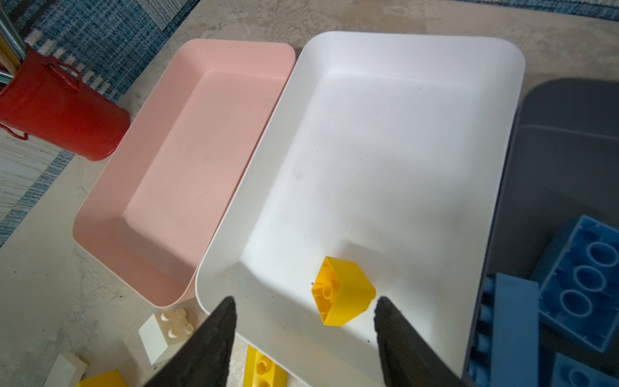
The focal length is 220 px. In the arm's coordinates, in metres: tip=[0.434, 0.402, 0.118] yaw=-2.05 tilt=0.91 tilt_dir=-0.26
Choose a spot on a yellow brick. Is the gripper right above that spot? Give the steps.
Yellow brick: pixel (341, 291)
Spot straight below the gripper: (329, 306)
Gap right in the image ≈ 0.010 m
Gap up in the image ≈ 0.010 m
Image right, in the arm's axes = (cos(yaw), sin(yaw)) = (cos(-2.05), sin(-2.05)) = (-0.461, -0.887)
Image up, in the arm's axes = (-sin(yaw), cos(yaw)) = (0.887, -0.461)
Move = gap right × image right + gap up × image up = 0.010 × (-0.461, -0.887) + 0.010 × (0.887, -0.461) = (0.004, -0.013) m
Goal = tip + move = (0.434, 0.402) + (0.004, -0.013) = (0.438, 0.389) m
Length of the move = √(0.004² + (-0.013)²) = 0.014 m
Lined up (within 0.02 m)? 0.014 < 0.02, so yes
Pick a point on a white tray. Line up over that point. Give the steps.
White tray: pixel (384, 151)
Spot straight below the gripper: (329, 306)
Gap right in the image ≈ 0.056 m
Gap up in the image ≈ 0.125 m
Image right, in the arm's axes = (cos(yaw), sin(yaw)) = (cos(-2.05), sin(-2.05)) = (-0.461, -0.887)
Image up, in the arm's axes = (-sin(yaw), cos(yaw)) = (0.887, -0.461)
Move = gap right × image right + gap up × image up = 0.056 × (-0.461, -0.887) + 0.125 × (0.887, -0.461) = (0.085, -0.107) m
Goal = tip + move = (0.434, 0.402) + (0.085, -0.107) = (0.519, 0.295) m
Length of the move = √(0.085² + (-0.107)²) = 0.137 m
Lined up before moving (within 0.02 m)? 0.137 ≥ 0.02, so no
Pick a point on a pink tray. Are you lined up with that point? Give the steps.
Pink tray: pixel (201, 151)
Spot straight below the gripper: (329, 306)
Gap right in the image ≈ -0.160 m
Gap up in the image ≈ 0.164 m
Image right, in the arm's axes = (cos(yaw), sin(yaw)) = (cos(-2.05), sin(-2.05)) = (-0.461, -0.887)
Image up, in the arm's axes = (-sin(yaw), cos(yaw)) = (0.887, -0.461)
Move = gap right × image right + gap up × image up = -0.160 × (-0.461, -0.887) + 0.164 × (0.887, -0.461) = (0.219, 0.066) m
Goal = tip + move = (0.434, 0.402) + (0.219, 0.066) = (0.653, 0.468) m
Length of the move = √(0.219² + 0.066²) = 0.229 m
Lined up (within 0.02 m)? 0.229 ≥ 0.02, so no
